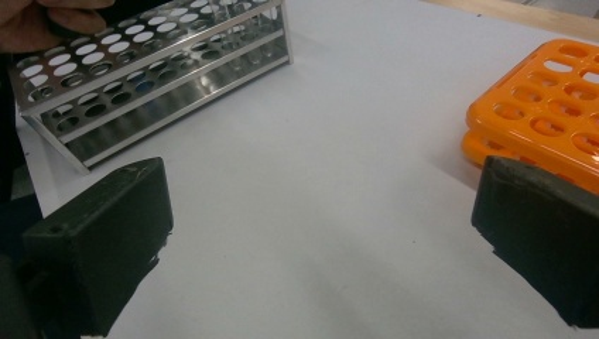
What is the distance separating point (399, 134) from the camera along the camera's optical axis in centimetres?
25.9

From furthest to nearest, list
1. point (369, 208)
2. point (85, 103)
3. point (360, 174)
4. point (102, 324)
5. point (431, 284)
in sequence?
1. point (85, 103)
2. point (360, 174)
3. point (369, 208)
4. point (431, 284)
5. point (102, 324)

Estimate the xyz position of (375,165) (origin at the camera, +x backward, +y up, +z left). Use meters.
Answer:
(-0.241, 0.003, -0.060)

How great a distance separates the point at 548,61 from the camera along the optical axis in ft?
0.759

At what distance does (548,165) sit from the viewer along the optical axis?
0.176m

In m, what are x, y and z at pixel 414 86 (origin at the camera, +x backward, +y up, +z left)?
(-0.298, 0.080, -0.113)

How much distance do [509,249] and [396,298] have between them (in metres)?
0.114

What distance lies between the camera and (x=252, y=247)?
0.208 meters

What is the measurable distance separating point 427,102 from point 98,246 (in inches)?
11.11

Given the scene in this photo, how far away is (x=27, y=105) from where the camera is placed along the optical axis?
22.8cm

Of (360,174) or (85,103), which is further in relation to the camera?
(85,103)

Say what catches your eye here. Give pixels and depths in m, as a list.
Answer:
- orange rack (551, 106): 0.193 m
- metal rack (154, 78): 0.285 m

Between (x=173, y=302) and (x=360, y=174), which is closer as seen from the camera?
(x=173, y=302)

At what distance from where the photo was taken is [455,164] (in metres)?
0.231

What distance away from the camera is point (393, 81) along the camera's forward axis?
30.9 cm

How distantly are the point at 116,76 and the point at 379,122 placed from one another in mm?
224

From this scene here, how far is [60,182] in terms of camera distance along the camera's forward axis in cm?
27.6

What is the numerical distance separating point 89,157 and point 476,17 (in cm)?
45.1
